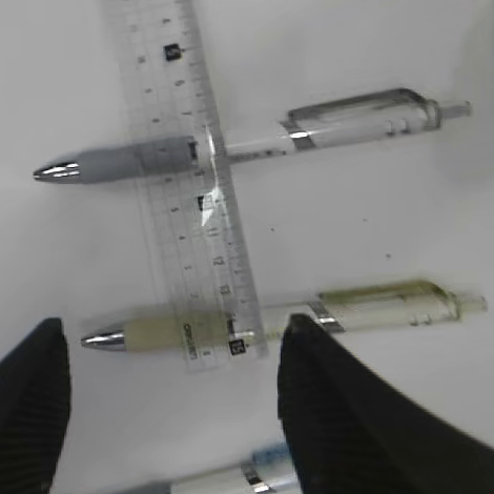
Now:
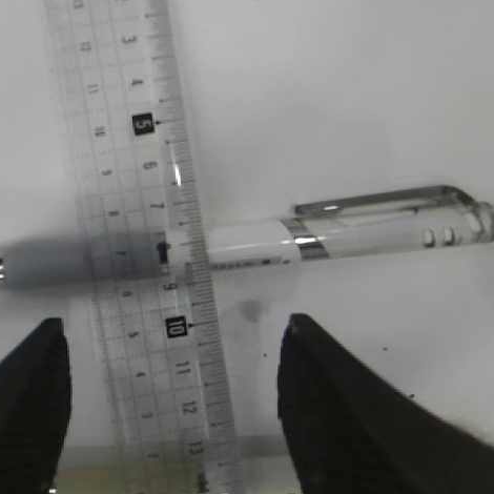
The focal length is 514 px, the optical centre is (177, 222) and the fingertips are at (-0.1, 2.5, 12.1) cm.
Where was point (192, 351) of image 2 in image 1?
[218, 220]
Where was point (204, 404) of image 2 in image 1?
[229, 258]
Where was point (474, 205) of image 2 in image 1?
[423, 102]
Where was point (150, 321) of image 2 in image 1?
[186, 199]
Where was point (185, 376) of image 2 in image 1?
[214, 238]
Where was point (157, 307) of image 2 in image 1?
[191, 189]
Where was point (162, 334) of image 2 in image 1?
[195, 208]
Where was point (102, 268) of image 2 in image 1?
[149, 162]
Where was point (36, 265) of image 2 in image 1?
[102, 161]
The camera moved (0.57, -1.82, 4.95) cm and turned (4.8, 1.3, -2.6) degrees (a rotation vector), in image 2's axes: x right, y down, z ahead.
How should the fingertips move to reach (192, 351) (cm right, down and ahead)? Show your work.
Same point in image 1: (218, 220)
Lens distortion: small
With the camera's turn undone = (218, 220) rotated by (-4.8, -1.3, 2.6) degrees = (205, 265)
Disparity in y = 265 - 351 = -86 px
Pixels from centre = 265 - 222 = 43 px
Depth = (focal length × move down - pixels from centre × move ahead) / disparity = (514 × (-1.82) - 43 × 4.95) / (-86) = (-935.48 - 212.85) / (-86) = -1148.33 / (-86) = 13.4 cm
Right of the camera = (x - centre x) × depth / focal length = (192 - 177) × 13.4 / 514 = 0.4 cm
Down from the camera = (y - centre y) × depth / focal length = (351 - 222) × 13.4 / 514 = 3.4 cm
From the fingertips = (right, down, depth) - fingertips = (0.4, 3.4, 13.4) - (-0.1, 2.5, 12.1) = (0.5, 0.9, 1.3) cm
Between the fingers? maybe
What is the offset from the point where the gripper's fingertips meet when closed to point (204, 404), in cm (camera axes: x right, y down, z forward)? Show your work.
Same point in image 1: (229, 258)
Lens distortion: small
With the camera's turn undone = (229, 258) rotated by (-4.8, -1.3, 2.6) degrees = (215, 304)
Disparity in y = 304 - 404 = -100 px
Pixels from centre = 304 - 222 = 82 px
Depth = (focal length × move down - pixels from centre × move ahead) / disparity = (514 × (-1.82) - 82 × 4.95) / (-100) = (-935.48 - 405.9) / (-100) = -1341.38 / (-100) = 13.4 cm
Right of the camera = (x - centre x) × depth / focal length = (204 - 177) × 13.4 / 514 = 0.7 cm
Down from the camera = (y - centre y) × depth / focal length = (404 - 222) × 13.4 / 514 = 4.7 cm
From the fingertips = (right, down, depth) - fingertips = (0.7, 4.7, 13.4) - (-0.1, 2.5, 12.1) = (0.8, 2.2, 1.3) cm
Between the fingers? no
